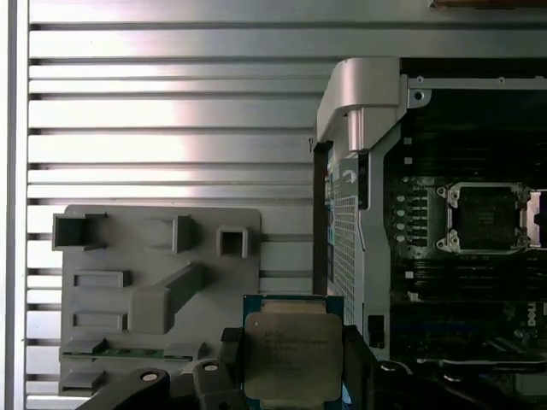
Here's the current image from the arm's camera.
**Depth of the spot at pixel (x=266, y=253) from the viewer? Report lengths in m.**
About 0.377m.

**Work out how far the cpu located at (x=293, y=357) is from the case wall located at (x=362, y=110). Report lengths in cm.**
Close to 14.8cm.

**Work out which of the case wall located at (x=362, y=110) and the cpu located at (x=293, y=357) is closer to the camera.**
The cpu is in front.

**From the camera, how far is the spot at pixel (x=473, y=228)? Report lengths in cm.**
Roughly 35.1cm.

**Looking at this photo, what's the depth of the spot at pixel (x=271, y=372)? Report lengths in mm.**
The depth is 147mm.

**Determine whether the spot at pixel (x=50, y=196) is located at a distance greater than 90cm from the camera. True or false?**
False

